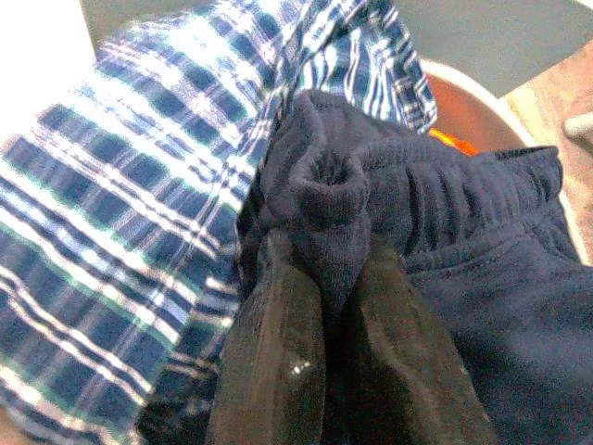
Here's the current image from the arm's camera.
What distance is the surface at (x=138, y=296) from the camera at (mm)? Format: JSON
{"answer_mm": 95}
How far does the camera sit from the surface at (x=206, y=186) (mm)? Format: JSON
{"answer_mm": 106}
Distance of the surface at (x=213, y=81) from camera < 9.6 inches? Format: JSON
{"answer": true}
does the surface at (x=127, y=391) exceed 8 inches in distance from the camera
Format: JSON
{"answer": false}
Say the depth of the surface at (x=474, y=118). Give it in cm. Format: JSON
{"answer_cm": 22.6}
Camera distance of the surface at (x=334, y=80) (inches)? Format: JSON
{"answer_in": 6.0}
